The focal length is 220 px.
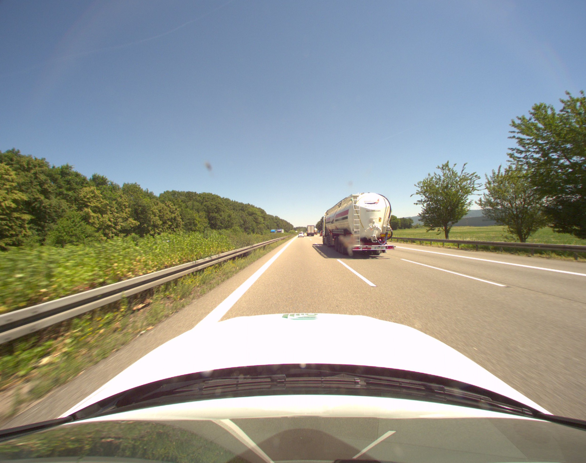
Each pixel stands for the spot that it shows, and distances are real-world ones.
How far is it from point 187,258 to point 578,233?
24319 mm

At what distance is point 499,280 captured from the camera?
6570 millimetres

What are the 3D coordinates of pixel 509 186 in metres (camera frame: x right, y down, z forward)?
(19.29, -3.93, 19.89)

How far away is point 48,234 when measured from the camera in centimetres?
3318

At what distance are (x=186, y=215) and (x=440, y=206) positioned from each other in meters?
73.8

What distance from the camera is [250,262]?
10976 mm

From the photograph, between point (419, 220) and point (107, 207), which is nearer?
point (419, 220)

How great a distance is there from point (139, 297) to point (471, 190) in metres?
32.9

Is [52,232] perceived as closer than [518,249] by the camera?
No

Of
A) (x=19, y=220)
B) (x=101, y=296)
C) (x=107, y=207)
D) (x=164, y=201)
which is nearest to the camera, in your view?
(x=101, y=296)

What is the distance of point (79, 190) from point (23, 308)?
176 ft

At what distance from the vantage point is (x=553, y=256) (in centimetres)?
1214

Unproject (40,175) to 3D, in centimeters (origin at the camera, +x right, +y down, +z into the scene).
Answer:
(-3828, -809, 3266)

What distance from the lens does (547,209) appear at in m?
15.7

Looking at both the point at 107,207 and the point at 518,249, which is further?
the point at 107,207

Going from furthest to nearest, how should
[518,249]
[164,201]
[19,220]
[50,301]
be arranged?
1. [164,201]
2. [19,220]
3. [518,249]
4. [50,301]

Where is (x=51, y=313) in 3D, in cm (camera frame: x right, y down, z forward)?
(-311, 104, 278)

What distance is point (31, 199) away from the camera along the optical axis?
3098 centimetres

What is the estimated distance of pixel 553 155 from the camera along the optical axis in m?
15.4

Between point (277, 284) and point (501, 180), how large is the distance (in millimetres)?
24682

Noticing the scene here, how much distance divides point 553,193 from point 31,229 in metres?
58.1

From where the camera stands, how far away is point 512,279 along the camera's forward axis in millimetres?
6580

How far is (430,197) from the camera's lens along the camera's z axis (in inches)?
1155
